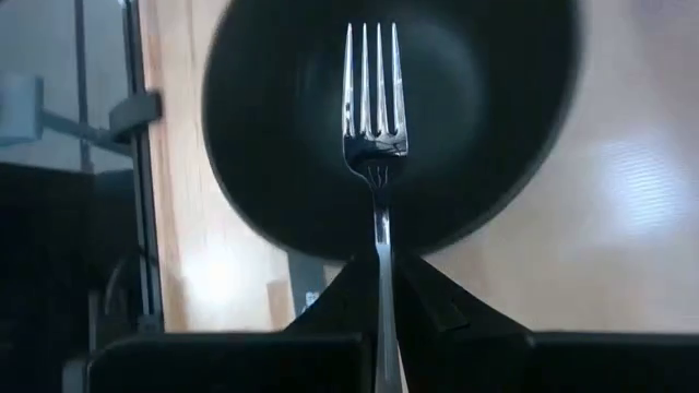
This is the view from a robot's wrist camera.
extra depth of the surface at (216, 328) over the surface at (442, 69)	0.069 m
depth at the surface at (298, 323)	0.060 m
the surface at (142, 200)-the surface at (371, 129) closer to camera	The surface at (371, 129)
depth separation the silver fork at (377, 146) to the surface at (119, 87)	0.192 m
the surface at (149, 226) distance from viewpoint	0.287 m
